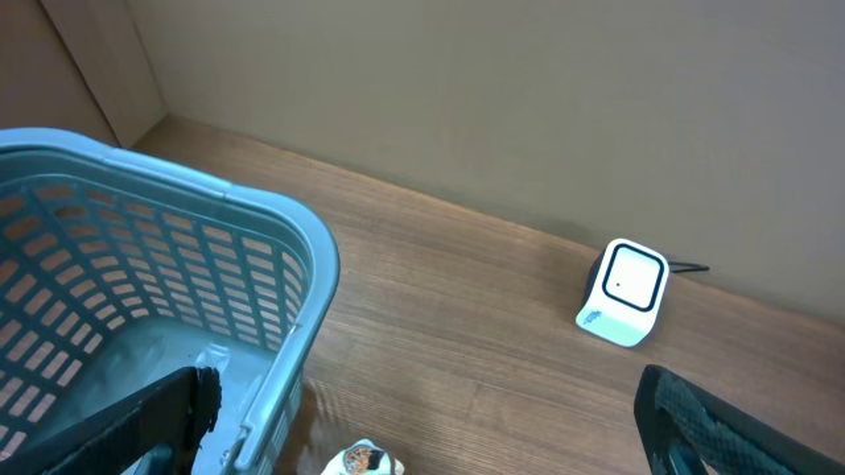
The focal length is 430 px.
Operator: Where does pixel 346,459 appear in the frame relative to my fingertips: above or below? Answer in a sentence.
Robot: Pixel 346,459 appears below the fingertips in the frame.
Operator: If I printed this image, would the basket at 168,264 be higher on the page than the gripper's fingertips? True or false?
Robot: True.
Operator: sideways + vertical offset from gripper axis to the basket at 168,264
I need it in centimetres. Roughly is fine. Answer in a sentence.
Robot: Go 25 cm to the left and 13 cm down.
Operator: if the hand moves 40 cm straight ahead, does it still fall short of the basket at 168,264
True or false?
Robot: False.
